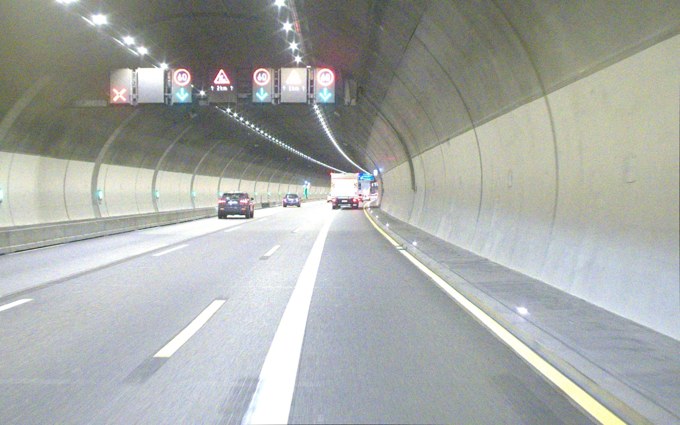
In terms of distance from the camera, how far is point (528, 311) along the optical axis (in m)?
14.9

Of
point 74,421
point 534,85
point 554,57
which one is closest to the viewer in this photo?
point 74,421

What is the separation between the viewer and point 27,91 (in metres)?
44.6

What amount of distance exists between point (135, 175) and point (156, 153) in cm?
433

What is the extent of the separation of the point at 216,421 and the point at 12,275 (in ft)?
45.6

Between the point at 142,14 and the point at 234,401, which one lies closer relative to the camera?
the point at 234,401

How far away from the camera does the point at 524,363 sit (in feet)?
35.7

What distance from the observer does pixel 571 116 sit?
1864 cm

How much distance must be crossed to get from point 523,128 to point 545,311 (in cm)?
909

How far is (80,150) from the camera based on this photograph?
58518 millimetres

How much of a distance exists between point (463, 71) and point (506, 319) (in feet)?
47.0

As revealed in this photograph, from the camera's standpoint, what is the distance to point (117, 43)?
155 feet

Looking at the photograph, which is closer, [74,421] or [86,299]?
[74,421]

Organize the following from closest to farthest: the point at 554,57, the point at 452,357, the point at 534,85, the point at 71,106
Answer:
1. the point at 452,357
2. the point at 554,57
3. the point at 534,85
4. the point at 71,106

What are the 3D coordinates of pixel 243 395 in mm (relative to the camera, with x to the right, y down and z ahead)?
(-696, 1377, 8968)

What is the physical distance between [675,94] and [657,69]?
66 cm

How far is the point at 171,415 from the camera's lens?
8.22 m

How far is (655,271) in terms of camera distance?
1327 cm

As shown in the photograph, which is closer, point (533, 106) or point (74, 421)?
point (74, 421)

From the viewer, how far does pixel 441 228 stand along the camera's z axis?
41802 millimetres

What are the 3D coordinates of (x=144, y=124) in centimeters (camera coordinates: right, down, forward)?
(-1094, -469, 6860)

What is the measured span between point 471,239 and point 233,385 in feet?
74.2

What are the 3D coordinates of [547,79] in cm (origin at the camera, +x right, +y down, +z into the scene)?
(337, -206, 1949)
